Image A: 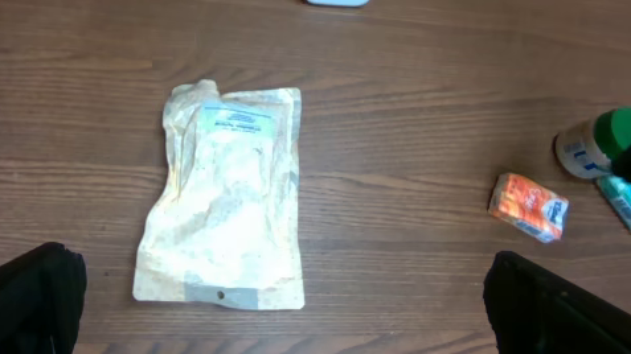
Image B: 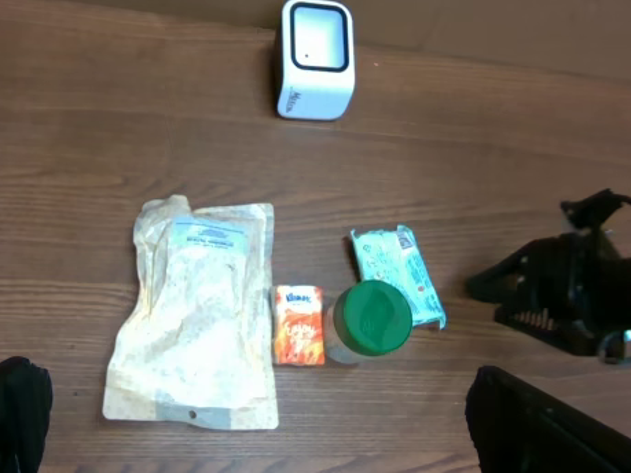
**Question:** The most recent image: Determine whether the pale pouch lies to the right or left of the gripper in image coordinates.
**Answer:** left

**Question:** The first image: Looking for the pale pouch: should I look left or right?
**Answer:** left

